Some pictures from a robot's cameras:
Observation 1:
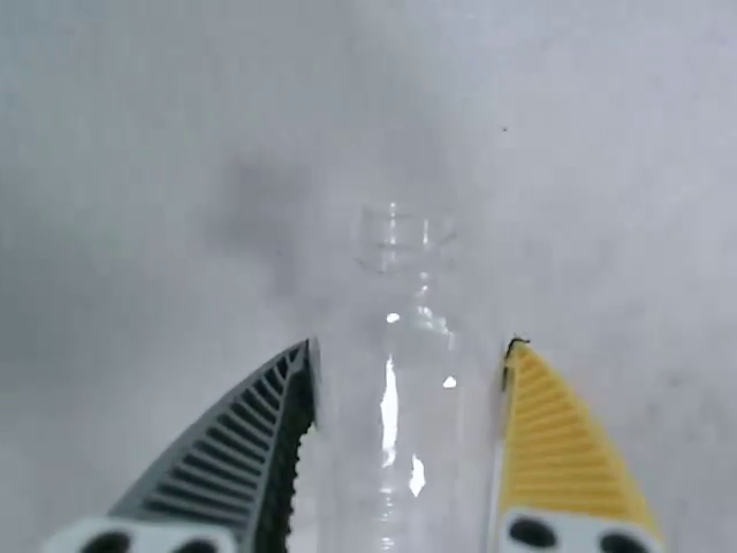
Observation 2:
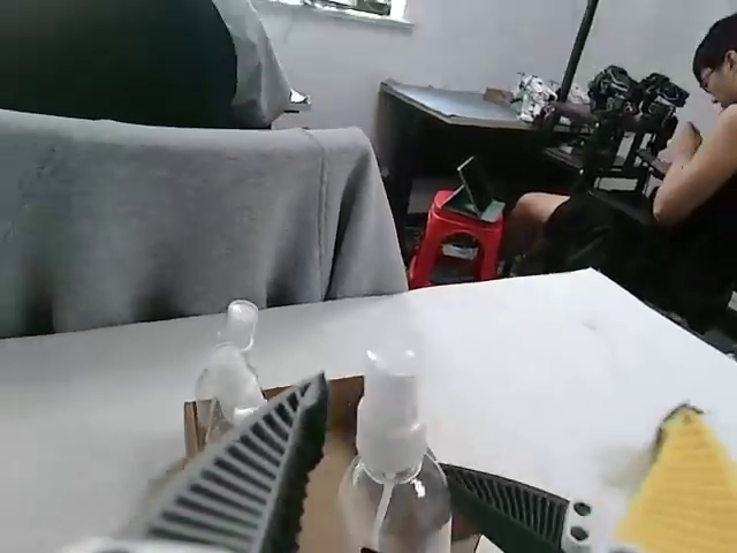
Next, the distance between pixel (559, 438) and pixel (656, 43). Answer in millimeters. 2489 millimetres
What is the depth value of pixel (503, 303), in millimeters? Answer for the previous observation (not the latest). 148 millimetres
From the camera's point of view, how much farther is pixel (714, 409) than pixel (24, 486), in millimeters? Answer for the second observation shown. 135 millimetres
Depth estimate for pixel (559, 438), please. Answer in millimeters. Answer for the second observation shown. 437 millimetres
